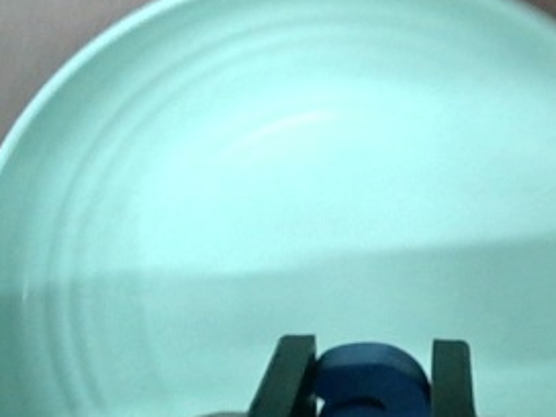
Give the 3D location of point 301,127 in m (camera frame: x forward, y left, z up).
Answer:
(0.219, -0.007, 0.022)

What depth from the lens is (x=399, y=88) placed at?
211 mm

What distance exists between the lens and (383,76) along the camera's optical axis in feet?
0.69

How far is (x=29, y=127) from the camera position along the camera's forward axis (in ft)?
0.69

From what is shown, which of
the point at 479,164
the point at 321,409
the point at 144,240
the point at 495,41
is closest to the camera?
the point at 321,409

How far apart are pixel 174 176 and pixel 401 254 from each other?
0.220 feet

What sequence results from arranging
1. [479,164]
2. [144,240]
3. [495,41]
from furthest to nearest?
[144,240]
[479,164]
[495,41]

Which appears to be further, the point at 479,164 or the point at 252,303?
the point at 252,303

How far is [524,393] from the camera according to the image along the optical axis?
22.8 cm

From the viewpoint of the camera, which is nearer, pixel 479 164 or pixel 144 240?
pixel 479 164

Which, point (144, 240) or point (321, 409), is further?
point (144, 240)

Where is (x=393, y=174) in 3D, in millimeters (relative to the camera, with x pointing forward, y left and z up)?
(218, -32, 9)

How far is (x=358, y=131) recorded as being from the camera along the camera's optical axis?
0.22 metres

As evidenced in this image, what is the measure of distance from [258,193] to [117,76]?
4.9cm

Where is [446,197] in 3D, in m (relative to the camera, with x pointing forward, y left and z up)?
(0.217, -0.047, 0.003)

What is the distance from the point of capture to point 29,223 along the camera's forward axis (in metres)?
0.23

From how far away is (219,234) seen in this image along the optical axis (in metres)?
0.23

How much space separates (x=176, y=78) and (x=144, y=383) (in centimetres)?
9.1

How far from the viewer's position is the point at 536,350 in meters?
0.22

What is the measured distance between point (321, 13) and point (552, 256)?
93mm

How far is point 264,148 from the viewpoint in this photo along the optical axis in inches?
8.79

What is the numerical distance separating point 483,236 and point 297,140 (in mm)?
58

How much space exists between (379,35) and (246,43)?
0.04m
